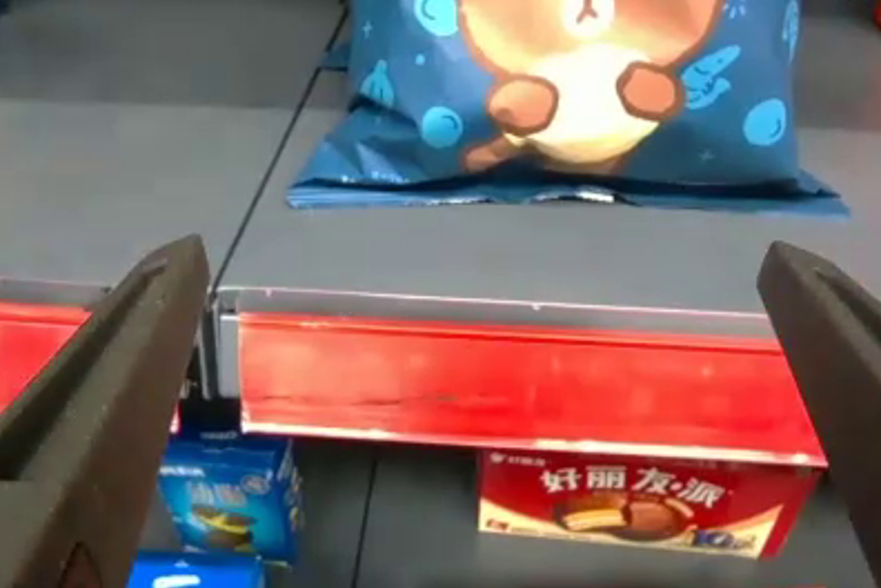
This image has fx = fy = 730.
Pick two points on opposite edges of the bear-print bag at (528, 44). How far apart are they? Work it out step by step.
True size ≈ 16.0 cm
Edges: (351, 43), (794, 47)
Size in pixels = sqrt((794 - 351)^2 + (47 - 43)^2) = 443 px
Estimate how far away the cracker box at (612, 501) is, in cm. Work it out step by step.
True size ≈ 24.2 cm
Edges: (481, 493), (796, 513)
Size in pixels = sqrt((796 - 481)^2 + (513 - 493)^2) = 316 px
Depth = focal length * true size / size in pixels = 730 * 24.2 / 316 = 55.9 cm
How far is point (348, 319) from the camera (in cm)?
23.9
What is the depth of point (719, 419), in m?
0.231
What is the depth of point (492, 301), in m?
0.238
